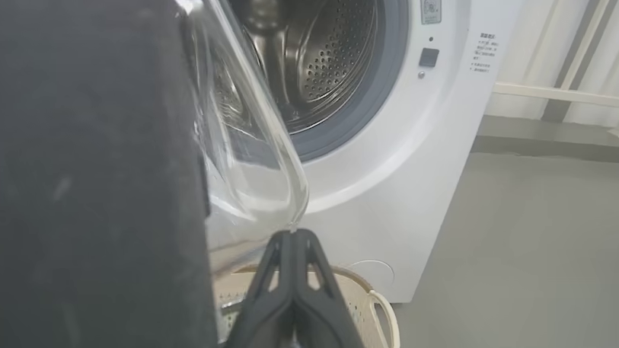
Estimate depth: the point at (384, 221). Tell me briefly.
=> Around 579 millimeters.
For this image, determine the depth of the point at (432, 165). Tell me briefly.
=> 535 millimeters.
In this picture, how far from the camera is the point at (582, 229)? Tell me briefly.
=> About 1018 millimeters.
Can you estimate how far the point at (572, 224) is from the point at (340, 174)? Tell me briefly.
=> Looks like 846 millimeters.
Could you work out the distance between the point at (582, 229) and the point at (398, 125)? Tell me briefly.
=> ~819 millimeters
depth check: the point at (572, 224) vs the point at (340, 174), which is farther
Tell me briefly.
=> the point at (572, 224)
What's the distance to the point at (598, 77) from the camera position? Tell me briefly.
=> 1386 millimeters from the camera.
